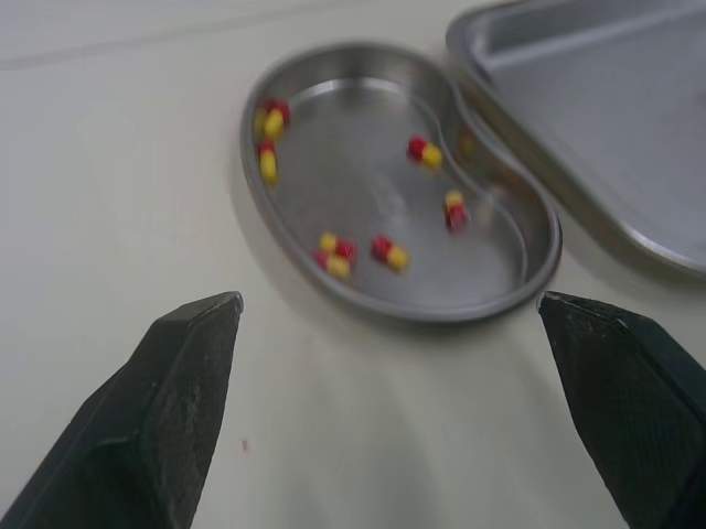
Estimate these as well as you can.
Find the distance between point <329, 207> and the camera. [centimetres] 18.8 cm.
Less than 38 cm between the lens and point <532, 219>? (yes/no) Yes.
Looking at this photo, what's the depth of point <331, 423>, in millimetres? 139 mm.
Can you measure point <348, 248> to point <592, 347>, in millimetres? 104 mm.
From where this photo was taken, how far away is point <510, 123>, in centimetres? 20.8 cm.
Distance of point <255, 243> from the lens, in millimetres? 172 mm.
